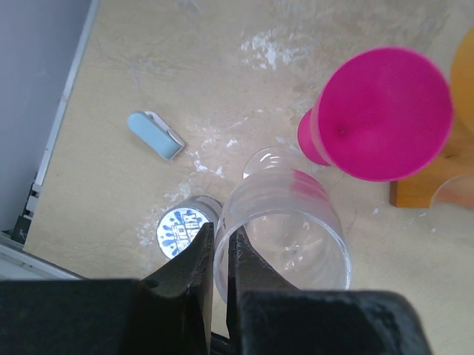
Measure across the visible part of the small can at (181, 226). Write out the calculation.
True span ≈ 8.3 cm
Edges: (158, 243), (216, 201)
Span in the image = √((216 − 158)² + (243 − 201)²) = 72 px
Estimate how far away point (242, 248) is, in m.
0.105
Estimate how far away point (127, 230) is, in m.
0.374
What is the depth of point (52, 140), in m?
0.388
